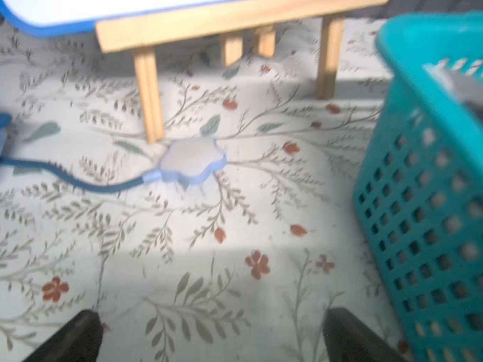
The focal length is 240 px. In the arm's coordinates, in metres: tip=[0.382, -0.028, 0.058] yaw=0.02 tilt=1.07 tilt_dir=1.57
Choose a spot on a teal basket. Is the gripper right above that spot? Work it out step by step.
Teal basket: at (454, 208)
Going straight down, the gripper lands at: (207, 332)
Offset right in the image ≈ 0.096 m
Offset up in the image ≈ 0.033 m
Image right, in the arm's axes = (cos(yaw), sin(yaw)) = (cos(0.02), sin(0.02)) = (1.000, 0.020)
Image up, in the arm's axes = (-sin(yaw), cos(yaw)) = (-0.020, 1.000)
Move = offset right × image right + offset up × image up = 0.096 × (1.000, 0.020) + 0.033 × (-0.020, 1.000) = (0.095, 0.035) m
Goal = tip + move = (0.382, -0.028) + (0.095, 0.035) = (0.477, 0.007) m
Length of the move = √(0.095² + 0.035²) = 0.101 m
Lined up (within 0.02 m)? 0.101 ≥ 0.02, so no
